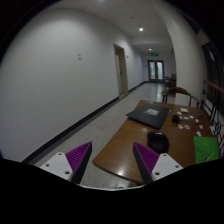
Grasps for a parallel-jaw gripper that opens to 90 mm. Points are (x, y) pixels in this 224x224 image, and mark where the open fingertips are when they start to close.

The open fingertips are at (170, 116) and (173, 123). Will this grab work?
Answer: Yes

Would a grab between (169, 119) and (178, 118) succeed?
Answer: Yes

